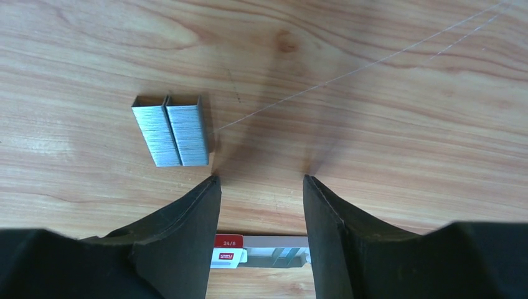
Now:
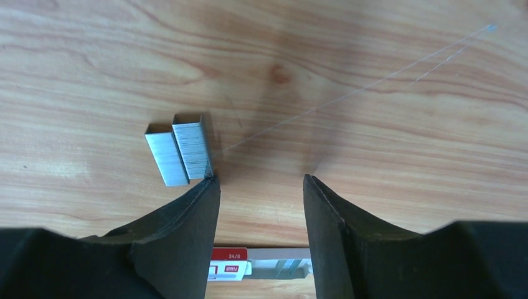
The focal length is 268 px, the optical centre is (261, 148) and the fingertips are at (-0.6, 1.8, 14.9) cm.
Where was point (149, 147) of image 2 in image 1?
[137, 122]
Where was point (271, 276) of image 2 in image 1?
[267, 264]
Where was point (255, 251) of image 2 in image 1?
[251, 238]
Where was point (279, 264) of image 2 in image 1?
[275, 252]
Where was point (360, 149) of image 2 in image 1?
[369, 131]
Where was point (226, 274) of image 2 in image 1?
[221, 261]
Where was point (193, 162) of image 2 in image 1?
[188, 148]
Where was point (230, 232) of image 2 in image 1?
[225, 218]
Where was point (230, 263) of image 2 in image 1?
[224, 250]
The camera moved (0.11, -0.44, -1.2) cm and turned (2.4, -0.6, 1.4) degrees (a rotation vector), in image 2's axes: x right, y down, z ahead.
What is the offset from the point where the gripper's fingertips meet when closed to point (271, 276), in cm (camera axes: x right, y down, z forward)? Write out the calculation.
In image 1: (267, 264)
Lens distortion: small
Corrected for the turn = (267, 264) rotated by (-2.4, 0.6, -1.4) degrees = (273, 277)
Disparity in x = 273 - 271 = 2 px, too small to triangulate
Depth ≈ 22.3 cm
Right of the camera = (x - centre x) × depth / focal length = (271 - 261) × 22.3 / 268 = 0.8 cm
Down from the camera = (y - centre y) × depth / focal length = (276 - 148) × 22.3 / 268 = 10.7 cm
Offset = (right, down, depth) - fingertips = (0.8, 10.7, 22.3) - (-0.6, 1.8, 14.9) = (1.4, 8.9, 7.4) cm
Between the fingers? no
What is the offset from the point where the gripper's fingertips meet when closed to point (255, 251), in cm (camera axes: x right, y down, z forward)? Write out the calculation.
In image 1: (251, 238)
Lens distortion: small
Corrected for the turn = (251, 238) rotated by (-2.4, 0.6, -1.4) degrees = (256, 251)
Disparity in x = 256 - 255 = 1 px, too small to triangulate
Depth ≈ 20.2 cm
Right of the camera = (x - centre x) × depth / focal length = (255 - 261) × 20.2 / 268 = -0.5 cm
Down from the camera = (y - centre y) × depth / focal length = (251 - 148) × 20.2 / 268 = 7.8 cm
Offset = (right, down, depth) - fingertips = (-0.5, 7.8, 20.2) - (-0.6, 1.8, 14.9) = (0.1, 6.0, 5.3) cm
Between the fingers? no
